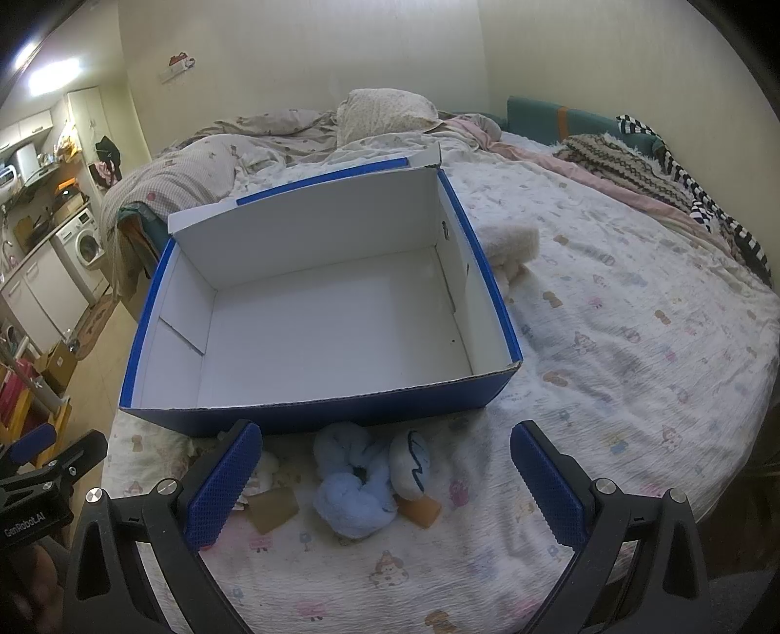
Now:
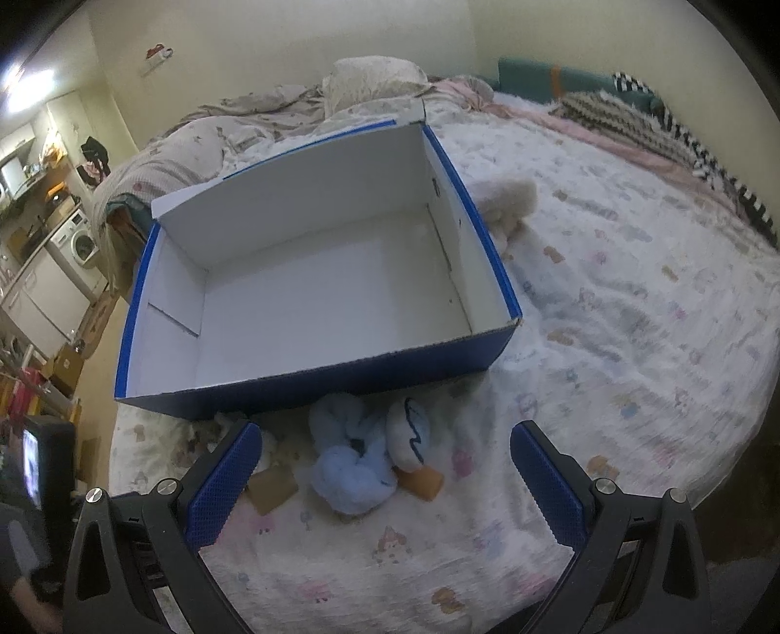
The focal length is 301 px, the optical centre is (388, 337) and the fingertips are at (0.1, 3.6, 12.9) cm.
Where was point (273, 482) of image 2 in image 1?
[274, 503]
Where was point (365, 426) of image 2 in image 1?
[368, 456]
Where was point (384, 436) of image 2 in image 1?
[387, 465]
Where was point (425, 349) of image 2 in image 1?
[429, 388]
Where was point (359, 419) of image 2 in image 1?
[363, 448]
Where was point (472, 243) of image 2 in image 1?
[479, 288]
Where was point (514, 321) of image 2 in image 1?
[515, 364]
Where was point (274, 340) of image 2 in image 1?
[280, 367]
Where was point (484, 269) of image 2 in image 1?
[489, 314]
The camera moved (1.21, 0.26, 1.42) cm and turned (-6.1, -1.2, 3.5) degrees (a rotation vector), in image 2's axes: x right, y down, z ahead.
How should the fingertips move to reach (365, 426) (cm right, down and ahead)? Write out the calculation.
Same point in image 1: (368, 456)
Lens distortion: small
Corrected for the turn = (368, 456) rotated by (6.1, 1.2, -3.5) degrees = (381, 421)
Parallax in x = 381 - 365 = 16 px
Pixels from centre = 381 - 388 = -7 px
Depth = (focal length * move right - pixels from centre * move ahead) / parallax = (301 * 1.21 - (-7) * 1.42) / 16 = (364.21 - (-9.94)) / 16 = 374.15 / 16 = 23.4 cm
Right of the camera: about -1.8 cm
Down from the camera: about 7.2 cm
From the fingertips = (right, down, depth) - fingertips = (-1.8, 7.2, 23.4) - (0.1, 3.6, 12.9) = (-1.9, 3.6, 10.5) cm
Between the fingers? no
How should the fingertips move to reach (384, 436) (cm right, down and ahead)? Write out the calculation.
Same point in image 1: (387, 465)
Lens distortion: small
Corrected for the turn = (387, 465) rotated by (6.1, 1.2, -3.5) degrees = (400, 428)
Parallax in x = 400 - 384 = 16 px
Pixels from centre = 400 - 388 = 12 px
Depth = (focal length * move right - pixels from centre * move ahead) / parallax = (301 * 1.21 - 12 * 1.42) / 16 = (364.21 - 17.04) / 16 = 347.17 / 16 = 21.7 cm
Right of the camera: about -0.3 cm
Down from the camera: about 7.4 cm
From the fingertips = (right, down, depth) - fingertips = (-0.3, 7.4, 21.7) - (0.1, 3.6, 12.9) = (-0.4, 3.8, 8.8) cm
Between the fingers? no
